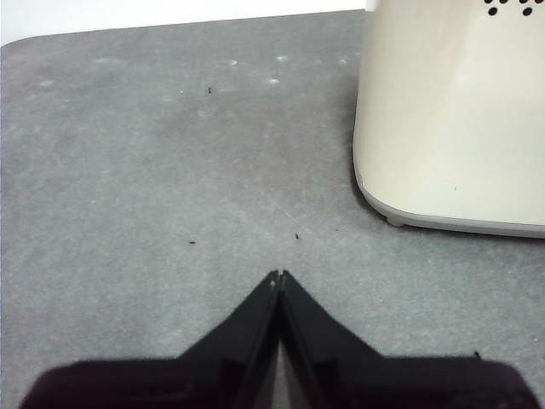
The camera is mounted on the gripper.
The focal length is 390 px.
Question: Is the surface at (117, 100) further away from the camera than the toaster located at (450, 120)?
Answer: Yes

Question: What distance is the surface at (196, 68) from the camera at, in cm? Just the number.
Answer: 50.1

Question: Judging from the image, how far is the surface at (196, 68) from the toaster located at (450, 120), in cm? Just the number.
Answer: 38.5

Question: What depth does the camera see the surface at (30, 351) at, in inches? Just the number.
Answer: 8.3

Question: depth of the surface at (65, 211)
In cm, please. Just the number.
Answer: 29.7

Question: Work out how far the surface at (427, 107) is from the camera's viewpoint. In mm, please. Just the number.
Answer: 196

